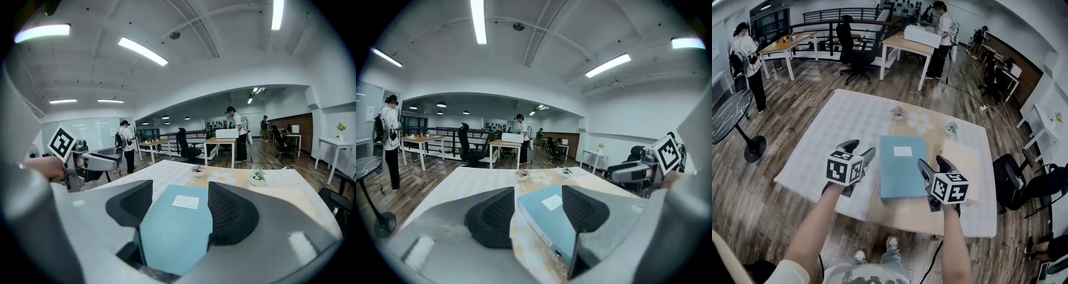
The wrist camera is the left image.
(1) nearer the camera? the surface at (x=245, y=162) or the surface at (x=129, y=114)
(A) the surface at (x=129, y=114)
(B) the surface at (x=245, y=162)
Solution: B
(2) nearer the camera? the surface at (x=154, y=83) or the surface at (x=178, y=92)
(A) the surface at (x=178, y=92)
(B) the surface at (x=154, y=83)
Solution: A
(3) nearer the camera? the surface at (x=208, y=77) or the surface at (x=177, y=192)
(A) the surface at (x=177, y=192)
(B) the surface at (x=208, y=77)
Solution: A
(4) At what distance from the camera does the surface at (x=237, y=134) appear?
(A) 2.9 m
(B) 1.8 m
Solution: B
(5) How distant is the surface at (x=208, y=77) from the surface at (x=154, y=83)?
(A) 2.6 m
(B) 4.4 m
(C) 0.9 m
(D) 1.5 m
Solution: A
